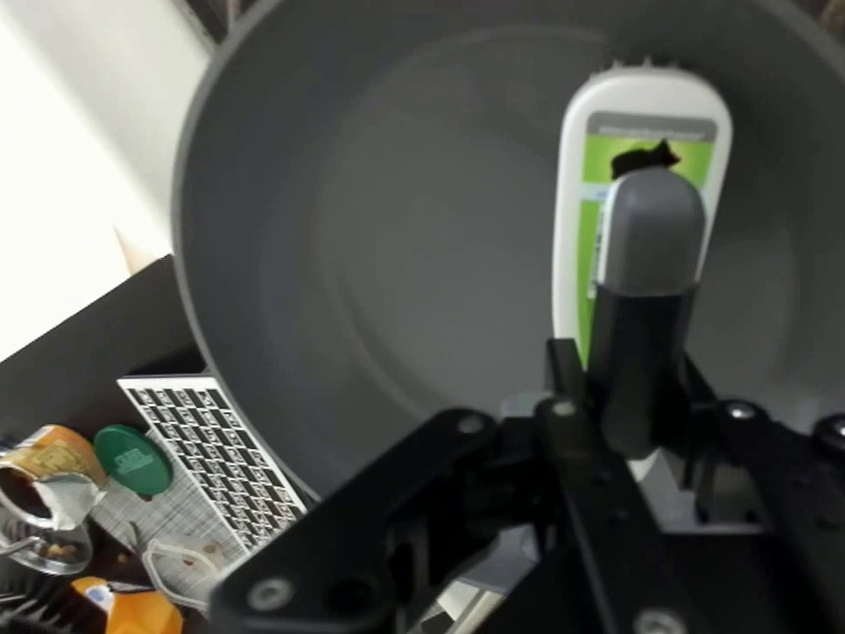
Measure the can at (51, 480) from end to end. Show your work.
Actual size ~ 10.9 cm
Opposite edges: (10, 511), (93, 451)
Apparent size = sqrt((93 - 10)**2 + (511 - 451)**2) = 102 px
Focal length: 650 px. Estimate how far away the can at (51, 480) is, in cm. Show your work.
Depth = focal length * actual size / apparent size = 650 * 10.9 / 102 = 69.5 cm
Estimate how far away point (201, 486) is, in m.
0.66
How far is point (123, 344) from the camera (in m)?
0.60
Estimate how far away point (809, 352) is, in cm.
19.4
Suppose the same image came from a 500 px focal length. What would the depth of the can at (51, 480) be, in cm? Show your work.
Depth = focal length * actual size / apparent size = 500 * 10.9 / 102 = 53.4 cm
